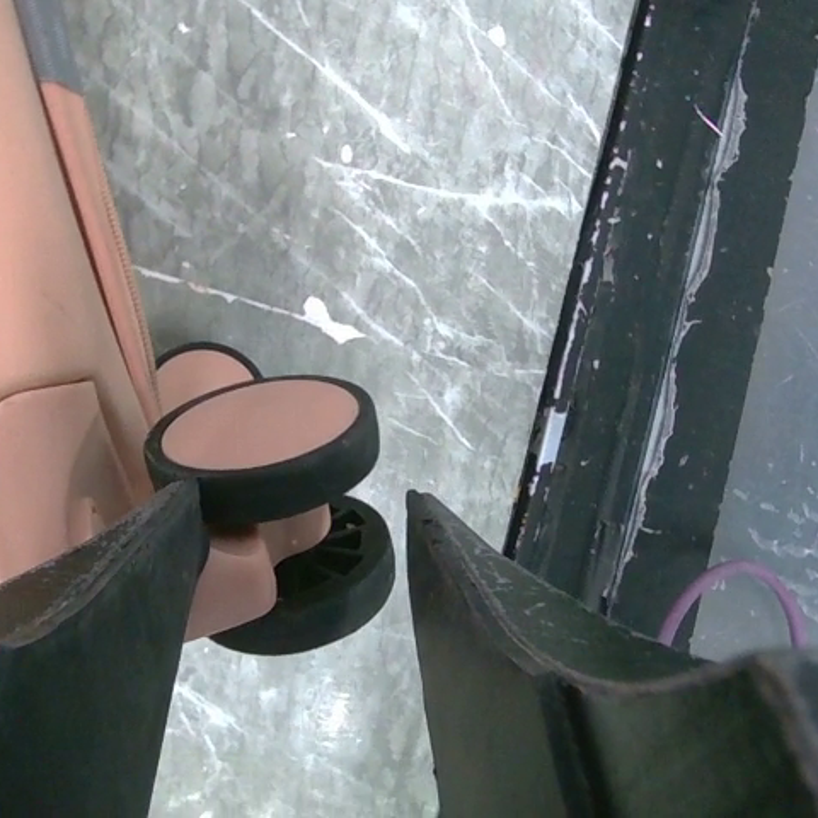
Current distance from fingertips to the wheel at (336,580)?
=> 0.033 metres
